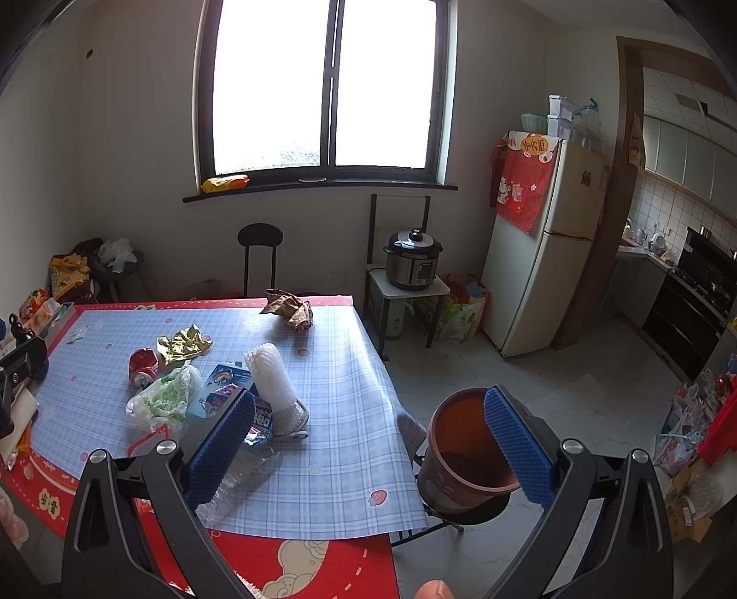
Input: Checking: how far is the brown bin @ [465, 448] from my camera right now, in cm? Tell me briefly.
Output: The camera is separated from the brown bin @ [465, 448] by 64.1 cm.
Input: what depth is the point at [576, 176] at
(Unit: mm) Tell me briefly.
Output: The point at [576, 176] lies at roughly 1038 mm from the camera.
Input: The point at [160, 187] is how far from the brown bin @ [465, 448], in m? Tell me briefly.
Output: As the crow flies, the brown bin @ [465, 448] to the point at [160, 187] is 1.784 m.
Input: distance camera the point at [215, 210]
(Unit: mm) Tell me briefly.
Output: The point at [215, 210] appears at a camera distance of 1317 mm.
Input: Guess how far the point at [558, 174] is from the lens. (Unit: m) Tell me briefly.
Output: In this image, the depth of the point at [558, 174] is roughly 1.054 m.
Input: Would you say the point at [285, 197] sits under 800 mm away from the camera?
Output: No
